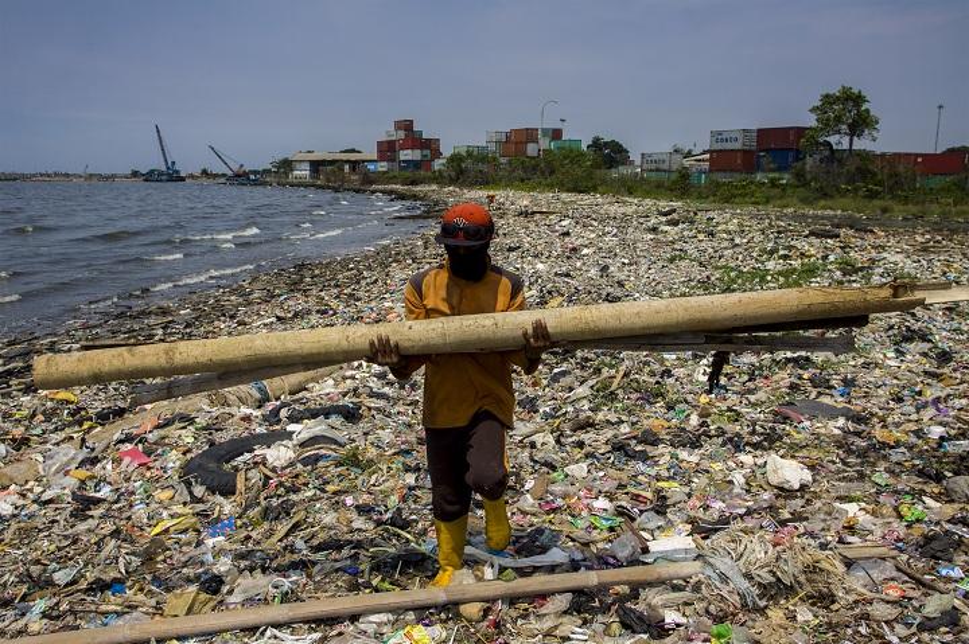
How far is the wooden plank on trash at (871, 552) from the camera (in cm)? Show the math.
Endpoints: (838, 553), (897, 550)
Physical size ≈ 32.1 cm
Size in the image = √((897 - 838)² + (553 - 550)²) = 59 px
Focal length ≈ 660 px
Depth = focal length · physical size / size in the image = 660 · 32.1 / 59 = 359.1 cm
